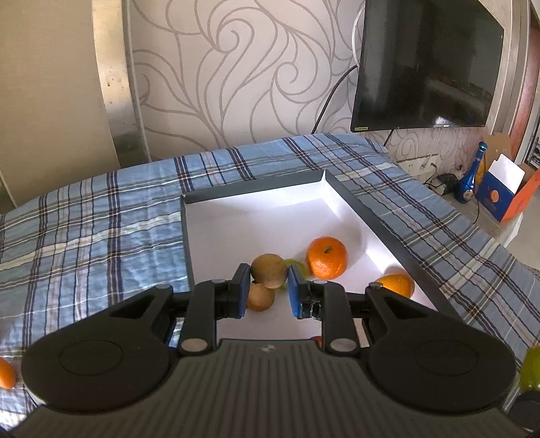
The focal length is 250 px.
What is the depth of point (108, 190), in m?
0.300
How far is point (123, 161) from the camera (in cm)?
39.5
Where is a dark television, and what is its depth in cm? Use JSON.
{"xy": [430, 61], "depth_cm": 49.0}
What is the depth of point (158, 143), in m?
0.464
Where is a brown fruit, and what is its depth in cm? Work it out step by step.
Location: (269, 268)
Endpoints: (269, 253), (269, 287)
Apparent span = 287 - 253 = 34 px
Physical span ≈ 2.0 cm
Depth = focal length × physical span / apparent span = 250 × 2.0 / 34 = 14.7 cm
